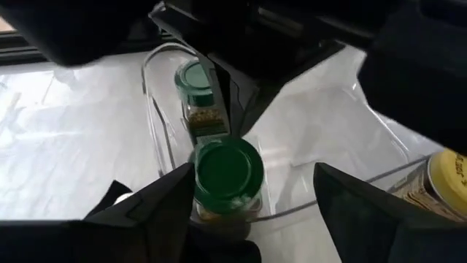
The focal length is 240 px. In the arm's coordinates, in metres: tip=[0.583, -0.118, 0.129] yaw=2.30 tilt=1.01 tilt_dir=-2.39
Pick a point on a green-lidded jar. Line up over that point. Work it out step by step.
Green-lidded jar: at (228, 175)
Spot straight below the gripper: (256, 188)
Offset right in the image ≈ -0.015 m
Offset up in the image ≈ 0.006 m
Image right, in the arm's axes = (cos(yaw), sin(yaw)) = (cos(2.30), sin(2.30)) = (-0.666, 0.746)
Image up, in the arm's axes = (-sin(yaw), cos(yaw)) = (-0.746, -0.666)
Move = offset right × image right + offset up × image up = -0.015 × (-0.666, 0.746) + 0.006 × (-0.746, -0.666) = (0.006, -0.015) m
Target = tip + move = (0.583, -0.118) + (0.006, -0.015) = (0.589, -0.133) m
Length of the move = √(0.006² + (-0.015)²) = 0.016 m
Already lined up (within 0.02 m)? 0.016 < 0.02, so yes
